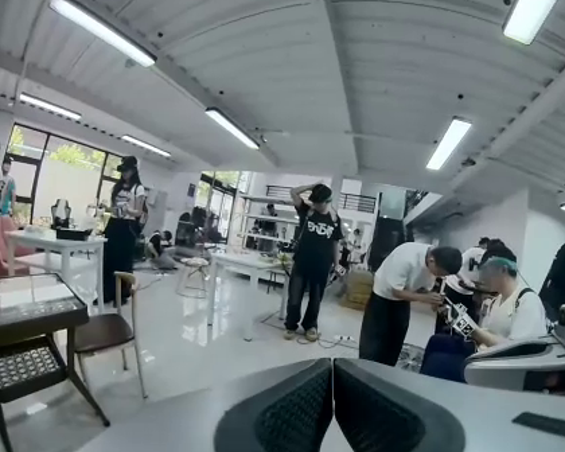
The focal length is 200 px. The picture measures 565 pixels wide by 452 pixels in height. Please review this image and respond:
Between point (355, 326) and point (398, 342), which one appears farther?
point (355, 326)

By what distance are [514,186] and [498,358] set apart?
4.564 metres

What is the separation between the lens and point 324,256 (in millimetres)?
2035

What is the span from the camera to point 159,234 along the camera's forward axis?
12.792ft

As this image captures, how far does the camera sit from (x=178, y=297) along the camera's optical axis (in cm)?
268.4

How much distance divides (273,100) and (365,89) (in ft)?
4.082

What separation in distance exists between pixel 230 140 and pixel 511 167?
16.060 ft

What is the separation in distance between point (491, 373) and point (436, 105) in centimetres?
274.0

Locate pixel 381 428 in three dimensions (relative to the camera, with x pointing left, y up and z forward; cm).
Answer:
(-3.4, -7.7, 4.7)

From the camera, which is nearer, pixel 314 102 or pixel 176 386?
pixel 176 386

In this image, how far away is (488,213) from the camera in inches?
117.77

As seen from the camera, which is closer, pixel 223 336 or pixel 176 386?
pixel 176 386

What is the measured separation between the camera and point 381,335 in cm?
121.6

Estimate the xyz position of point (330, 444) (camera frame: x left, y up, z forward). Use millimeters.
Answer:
(-185, -1172, 699)

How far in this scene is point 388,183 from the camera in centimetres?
373.6

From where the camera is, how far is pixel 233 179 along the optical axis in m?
4.888

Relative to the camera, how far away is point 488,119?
1.500 m

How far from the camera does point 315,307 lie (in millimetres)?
2050

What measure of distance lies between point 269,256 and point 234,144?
2.893m

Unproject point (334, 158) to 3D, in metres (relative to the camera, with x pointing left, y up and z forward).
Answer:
(-0.984, 1.384, 3.960)

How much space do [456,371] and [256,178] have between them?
488.5 centimetres

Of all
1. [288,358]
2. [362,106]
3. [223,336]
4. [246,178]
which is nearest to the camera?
[288,358]

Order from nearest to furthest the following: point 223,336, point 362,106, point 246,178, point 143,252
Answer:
point 223,336, point 362,106, point 143,252, point 246,178
